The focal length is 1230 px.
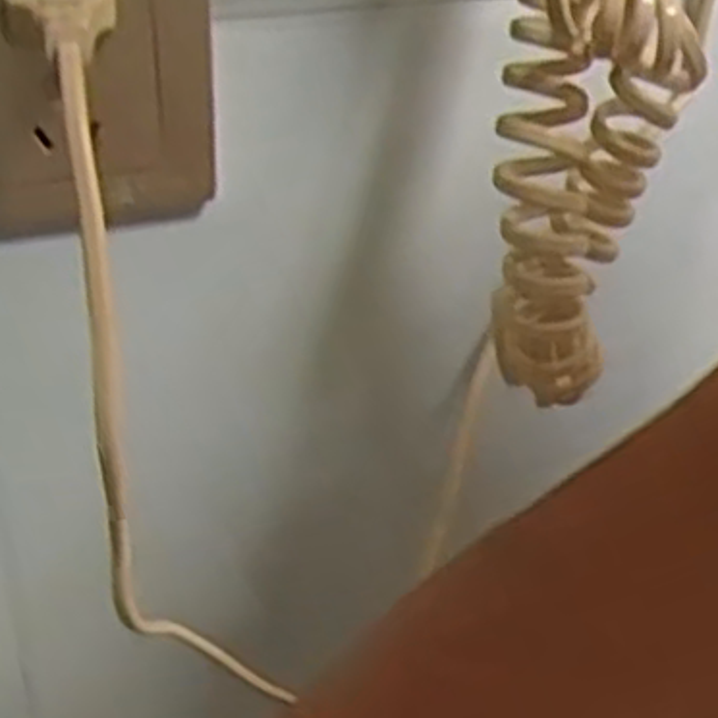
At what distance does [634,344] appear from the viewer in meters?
0.49

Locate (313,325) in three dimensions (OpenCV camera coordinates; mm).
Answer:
(-16, -12, 421)

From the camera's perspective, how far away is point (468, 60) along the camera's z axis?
39.3 centimetres

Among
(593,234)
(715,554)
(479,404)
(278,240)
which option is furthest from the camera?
(479,404)

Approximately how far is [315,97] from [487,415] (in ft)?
0.46

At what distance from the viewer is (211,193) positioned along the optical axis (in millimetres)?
383

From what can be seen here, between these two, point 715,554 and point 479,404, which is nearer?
point 715,554

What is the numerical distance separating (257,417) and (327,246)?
71 mm

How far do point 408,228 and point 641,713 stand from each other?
0.582 feet

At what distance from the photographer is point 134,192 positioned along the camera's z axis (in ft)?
1.21

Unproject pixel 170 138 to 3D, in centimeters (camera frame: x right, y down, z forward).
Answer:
(-5.6, -6.6, 37.0)

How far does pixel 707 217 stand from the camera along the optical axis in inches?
18.54

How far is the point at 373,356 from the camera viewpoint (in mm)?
435

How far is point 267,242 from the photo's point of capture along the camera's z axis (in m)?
0.40

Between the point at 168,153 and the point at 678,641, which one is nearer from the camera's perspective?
the point at 678,641

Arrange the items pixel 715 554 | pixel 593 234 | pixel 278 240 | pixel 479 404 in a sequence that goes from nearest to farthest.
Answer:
pixel 715 554, pixel 593 234, pixel 278 240, pixel 479 404

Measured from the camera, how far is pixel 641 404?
1.637ft

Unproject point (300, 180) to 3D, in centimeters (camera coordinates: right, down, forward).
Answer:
(-1.9, -5.6, 39.0)

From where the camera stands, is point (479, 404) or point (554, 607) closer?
point (554, 607)

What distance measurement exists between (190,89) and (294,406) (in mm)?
122

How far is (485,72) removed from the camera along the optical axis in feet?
1.30

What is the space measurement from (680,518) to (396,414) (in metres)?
0.16

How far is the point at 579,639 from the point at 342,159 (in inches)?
6.76
